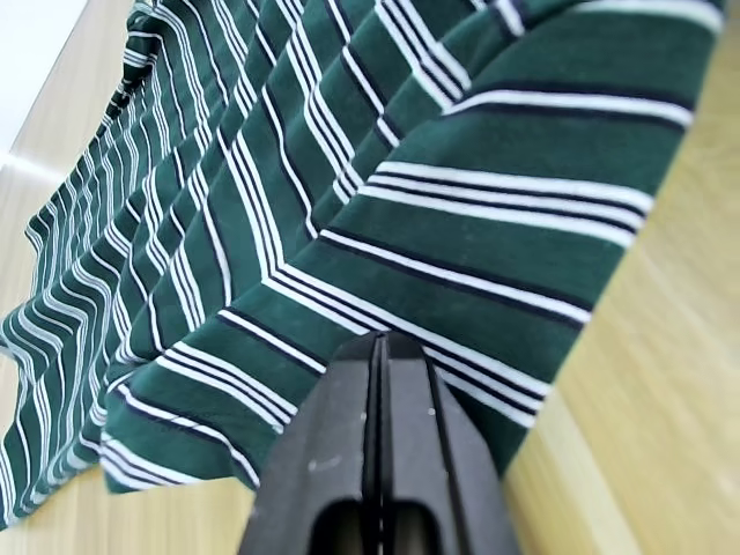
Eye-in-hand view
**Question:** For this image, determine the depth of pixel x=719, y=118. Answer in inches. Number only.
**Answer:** 3.1

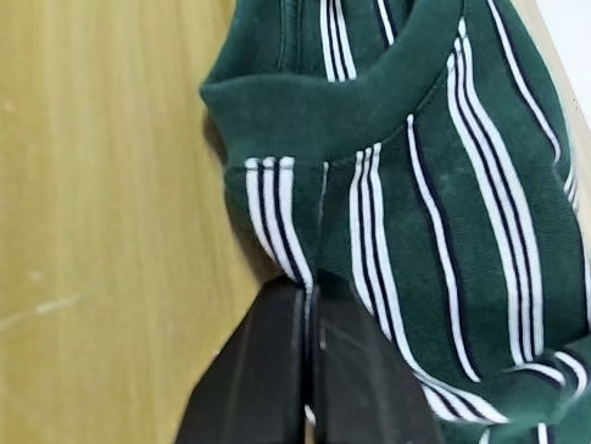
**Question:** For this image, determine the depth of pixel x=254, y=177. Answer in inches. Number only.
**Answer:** 3.7

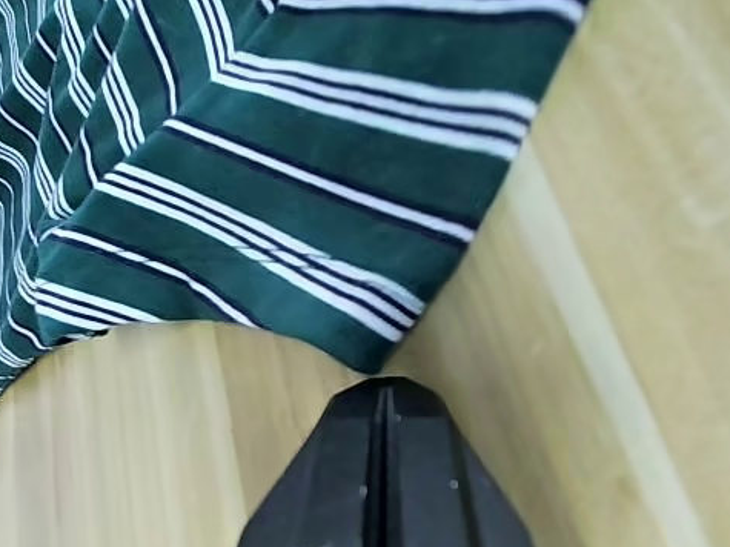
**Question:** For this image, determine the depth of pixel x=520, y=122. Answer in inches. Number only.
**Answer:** 3.7

